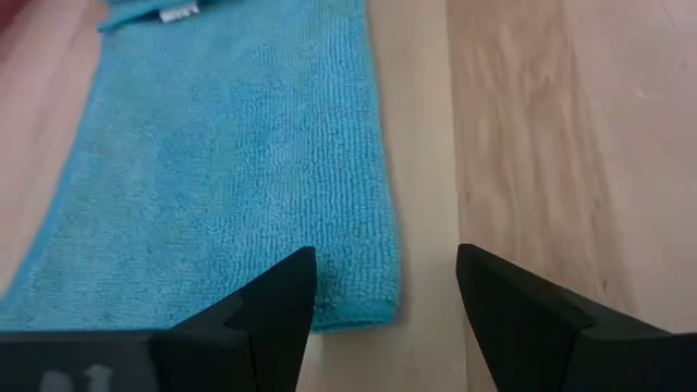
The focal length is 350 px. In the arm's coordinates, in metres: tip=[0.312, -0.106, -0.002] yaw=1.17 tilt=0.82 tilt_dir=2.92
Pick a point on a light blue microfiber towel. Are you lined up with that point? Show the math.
Light blue microfiber towel: at (223, 172)
Where the gripper would land if lowered straight down: (385, 264)
Offset right in the image ≈ -0.064 m
Offset up in the image ≈ 0.041 m
Image right, in the arm's axes = (cos(yaw), sin(yaw)) = (cos(1.17), sin(1.17)) = (0.390, 0.921)
Image up, in the arm's axes = (-sin(yaw), cos(yaw)) = (-0.921, 0.390)
Move = offset right × image right + offset up × image up = -0.064 × (0.390, 0.921) + 0.041 × (-0.921, 0.390) = (-0.063, -0.043) m
New position = tip + move = (0.312, -0.106) + (-0.063, -0.043) = (0.249, -0.149) m
Length of the move = √((-0.063)² + (-0.043)²) = 0.076 m
Lined up (within 0.02 m)? 0.076 ≥ 0.02, so no
